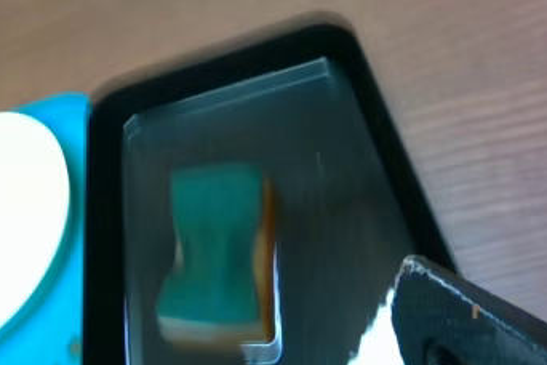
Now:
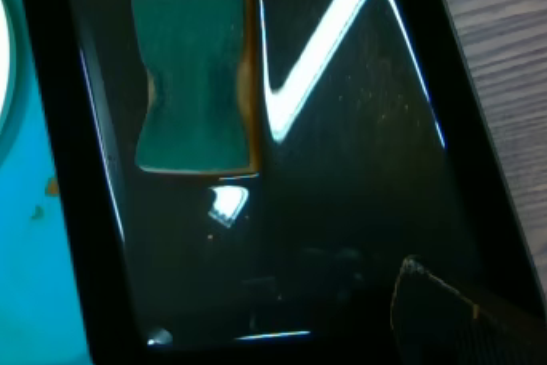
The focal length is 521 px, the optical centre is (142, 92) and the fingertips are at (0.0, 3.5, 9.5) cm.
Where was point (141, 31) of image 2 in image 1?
[176, 198]
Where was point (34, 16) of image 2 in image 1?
[91, 179]
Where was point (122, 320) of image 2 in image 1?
out of view
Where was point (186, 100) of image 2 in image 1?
[208, 260]
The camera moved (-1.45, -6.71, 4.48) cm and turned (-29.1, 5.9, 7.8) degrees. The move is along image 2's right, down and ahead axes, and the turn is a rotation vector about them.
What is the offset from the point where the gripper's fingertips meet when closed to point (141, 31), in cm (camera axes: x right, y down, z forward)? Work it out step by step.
Same point in image 1: (176, 198)
Lens distortion: small
Corrected for the turn = (176, 198) rotated by (29.1, -5.9, -7.8) degrees = (117, -75)
Shift in y = -75 - 31 = -106 px
Pixels from centre = -75 - 92 = -167 px
Depth = (focal length * move down - pixels from centre * move ahead) / shift = (521 * (-6.71) - (-167) * 4.48) / (-106) = (-3495.91 - (-748.16)) / (-106) = -2747.75 / (-106) = 25.9 cm
Right of the camera = (x - centre x) * depth / focal length = (141 - 142) * 25.9 / 521 = 0.0 cm
Down from the camera = (y - centre y) * depth / focal length = (31 - 92) * 25.9 / 521 = -3.0 cm
From the fingertips = (right, down, depth) - fingertips = (0.0, -3.0, 25.9) - (0.0, 3.5, 9.5) = (0.0, -6.5, 16.4) cm
Between the fingers? no
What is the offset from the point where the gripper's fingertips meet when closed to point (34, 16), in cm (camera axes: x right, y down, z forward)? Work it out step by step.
Same point in image 1: (91, 179)
Lens distortion: small
Corrected for the turn = (91, 179) rotated by (29.1, -5.9, -7.8) degrees = (26, -83)
Shift in y = -83 - 16 = -99 px
Pixels from centre = -83 - 92 = -175 px
Depth = (focal length * move down - pixels from centre * move ahead) / shift = (521 * (-6.71) - (-175) * 4.48) / (-99) = (-3495.91 - (-784)) / (-99) = -2711.91 / (-99) = 27.4 cm
Right of the camera = (x - centre x) * depth / focal length = (34 - 142) * 27.4 / 521 = -5.7 cm
Down from the camera = (y - centre y) * depth / focal length = (16 - 92) * 27.4 / 521 = -4.0 cm
From the fingertips = (right, down, depth) - fingertips = (-5.7, -4.0, 27.4) - (0.0, 3.5, 9.5) = (-5.7, -7.5, 17.9) cm
Between the fingers? no
